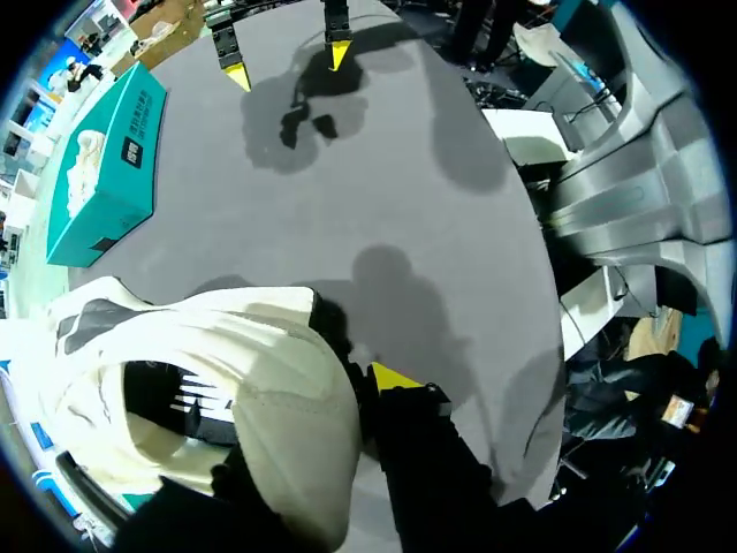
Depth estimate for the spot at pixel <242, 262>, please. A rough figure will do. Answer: 30 centimetres
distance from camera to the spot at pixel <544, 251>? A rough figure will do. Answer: 31 centimetres
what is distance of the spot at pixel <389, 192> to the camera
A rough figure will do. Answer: 31 centimetres
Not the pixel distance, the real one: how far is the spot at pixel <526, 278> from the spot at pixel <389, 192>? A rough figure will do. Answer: 24 centimetres
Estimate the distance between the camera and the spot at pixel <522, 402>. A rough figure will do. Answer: 30 centimetres
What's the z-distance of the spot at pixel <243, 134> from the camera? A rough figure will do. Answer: 32 centimetres
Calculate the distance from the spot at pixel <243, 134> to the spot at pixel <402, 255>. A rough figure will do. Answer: 32 centimetres
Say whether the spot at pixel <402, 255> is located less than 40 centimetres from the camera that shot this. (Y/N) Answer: Y
